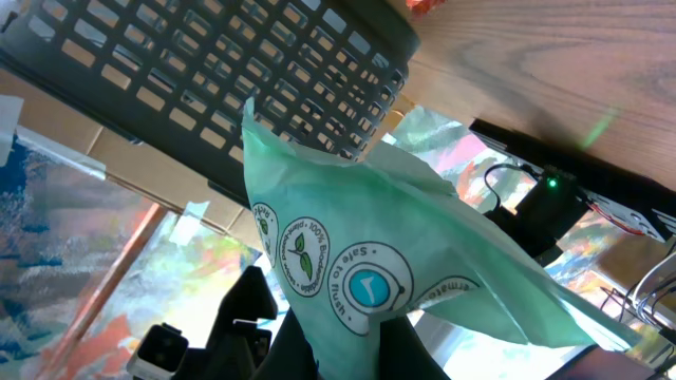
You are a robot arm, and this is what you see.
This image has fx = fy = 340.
The distance from the camera to the surface at (203, 353) is 34.1 cm.
The surface at (581, 220) has a depth from the camera of 41.5 cm.
Measured from the camera, the surface at (293, 31) is 36.1 cm away.
